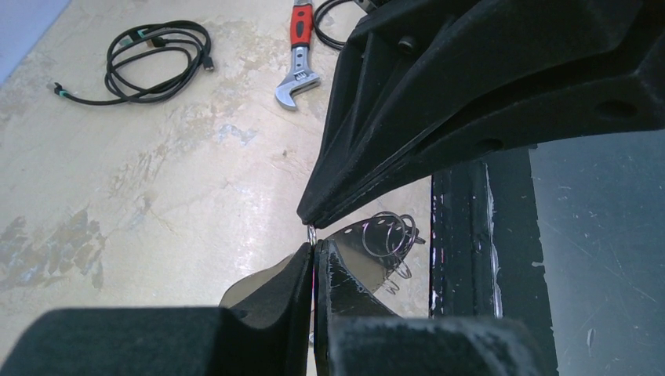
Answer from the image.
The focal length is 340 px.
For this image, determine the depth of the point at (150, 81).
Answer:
53.4 cm
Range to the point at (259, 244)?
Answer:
38.6 cm
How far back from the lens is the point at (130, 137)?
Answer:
48.2 cm
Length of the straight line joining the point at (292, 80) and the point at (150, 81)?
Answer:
23.7 cm
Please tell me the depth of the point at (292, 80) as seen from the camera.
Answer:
48.9 cm
